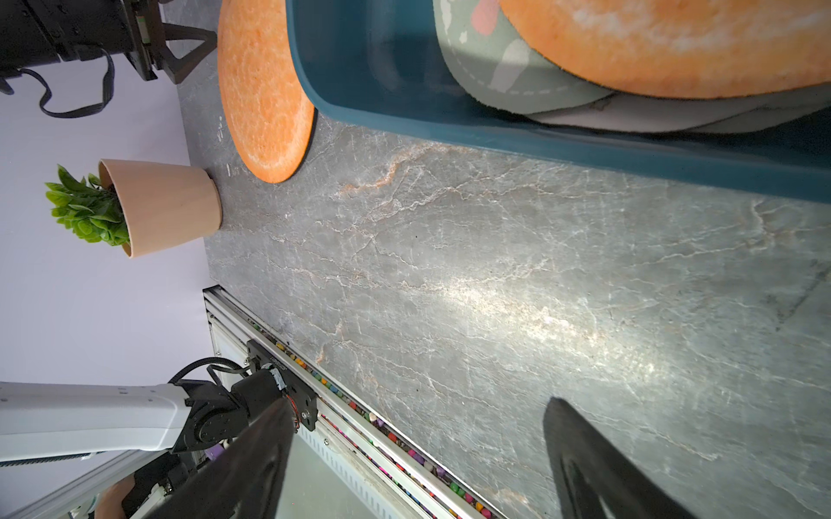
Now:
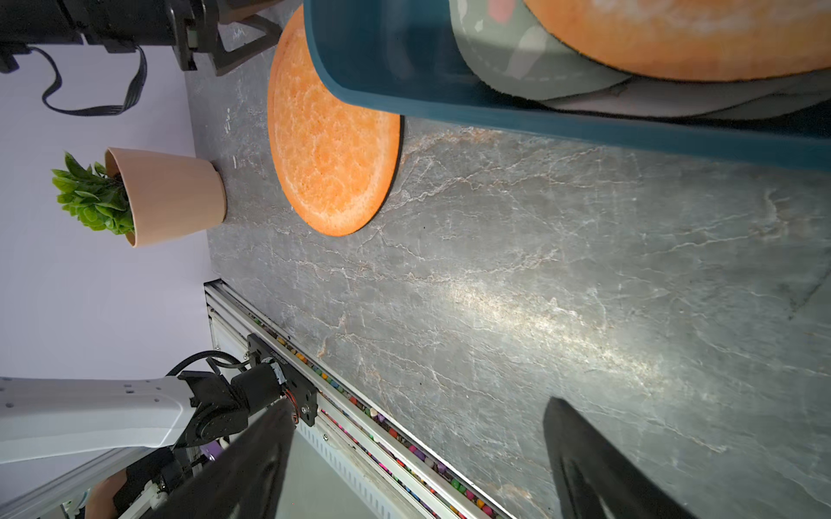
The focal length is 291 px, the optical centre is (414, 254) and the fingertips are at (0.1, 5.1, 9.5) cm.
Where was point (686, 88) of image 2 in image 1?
[668, 103]
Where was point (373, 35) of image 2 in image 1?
[360, 43]
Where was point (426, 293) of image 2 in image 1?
[420, 301]
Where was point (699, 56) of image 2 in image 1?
[679, 73]
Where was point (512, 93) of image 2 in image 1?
[497, 106]
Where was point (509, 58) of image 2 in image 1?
[493, 71]
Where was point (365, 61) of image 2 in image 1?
[350, 72]
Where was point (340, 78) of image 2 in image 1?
[325, 91]
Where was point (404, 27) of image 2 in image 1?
[390, 36]
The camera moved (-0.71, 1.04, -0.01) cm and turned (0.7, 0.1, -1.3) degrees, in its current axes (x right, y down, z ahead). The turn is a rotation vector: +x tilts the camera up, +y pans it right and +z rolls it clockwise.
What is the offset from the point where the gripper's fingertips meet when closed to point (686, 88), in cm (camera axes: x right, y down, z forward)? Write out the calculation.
Same point in image 1: (668, 103)
Lens distortion: small
Without the rotation = (668, 103) rotated by (-0.7, -0.1, 1.3) degrees = (669, 113)
Shift in y = 113 − 88 = 25 px
Pixels from centre = 113 − 254 = -141 px
Depth = (focal length × move down − pixels from centre × move ahead) ÷ shift = (291 × 1.04 − (-141) × (-0.01)) ÷ 25 = (302.64 − 1.41) ÷ 25 = 301.23 ÷ 25 = 12.0 cm
Right of the camera ≈ 11.2 cm
Down from the camera ≈ -6.4 cm
Offset = (right, down, depth) − fingertips = (11.2, -6.4, 12.0) − (0.1, 5.1, 9.5) = (11.1, -11.5, 2.5) cm
Between the fingers? no
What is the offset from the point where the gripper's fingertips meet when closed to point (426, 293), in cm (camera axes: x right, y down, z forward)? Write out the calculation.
Same point in image 1: (420, 301)
Lens distortion: small
Without the rotation = (420, 301) rotated by (-0.7, -0.1, 1.3) degrees = (418, 305)
Shift in y = 305 − 293 = 12 px
Pixels from centre = 305 − 254 = 51 px
Depth = (focal length × move down − pixels from centre × move ahead) ÷ shift = (291 × 1.04 − 51 × (-0.01)) ÷ 12 = (302.64 − (-0.51)) ÷ 12 = 303.15 ÷ 12 = 25.3 cm
Right of the camera ≈ 1.0 cm
Down from the camera ≈ 3.1 cm
Offset = (right, down, depth) − fingertips = (1.0, 3.1, 25.3) − (0.1, 5.1, 9.5) = (0.9, -2.0, 15.8) cm
Between the fingers? no
